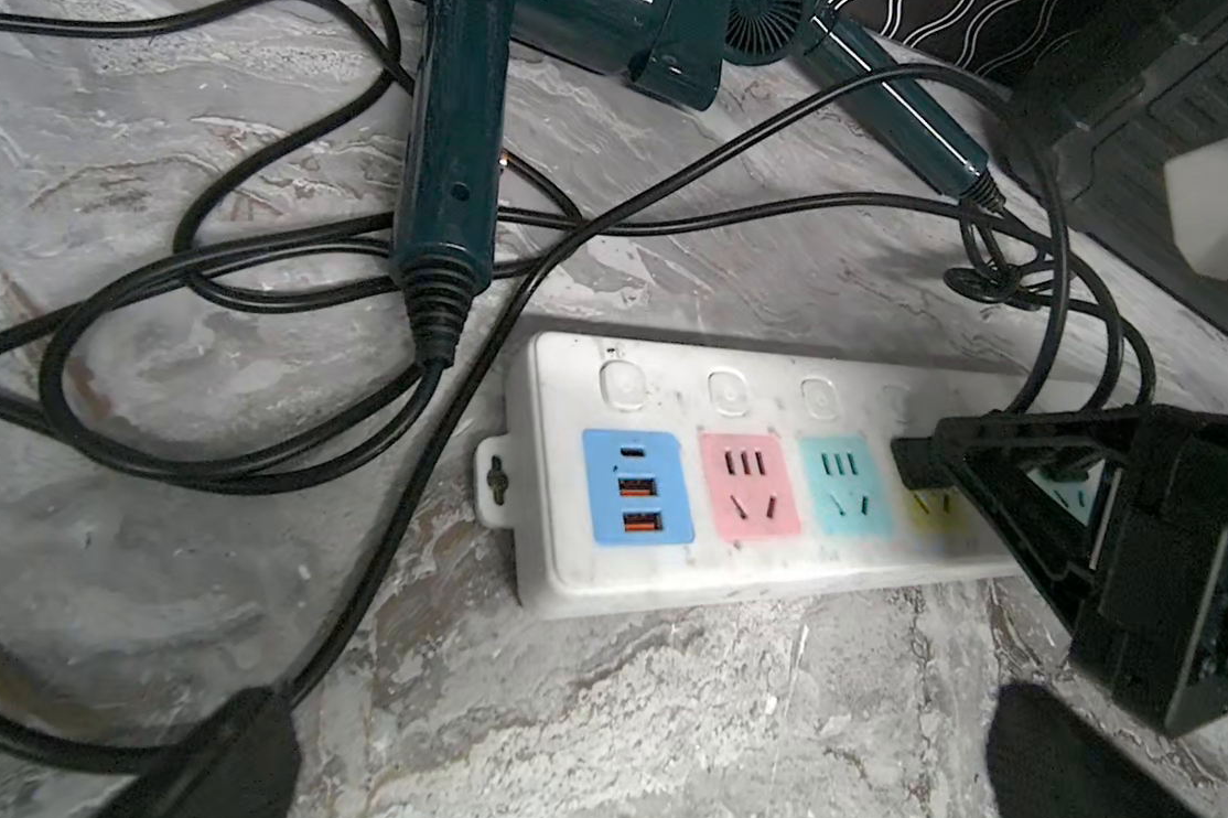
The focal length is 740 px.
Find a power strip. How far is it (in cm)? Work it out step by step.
Location: (688, 474)
Endpoints: (744, 599), (748, 352)
Apparent size = √((748 − 744)² + (599 − 352)²) = 247 px
Physical size ≈ 8.1 cm
Depth = focal length × physical size ÷ apparent size = 740 × 8.1 ÷ 247 = 24.3 cm
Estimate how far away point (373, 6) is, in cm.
31.4
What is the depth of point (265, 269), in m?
0.24
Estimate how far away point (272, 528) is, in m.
0.20
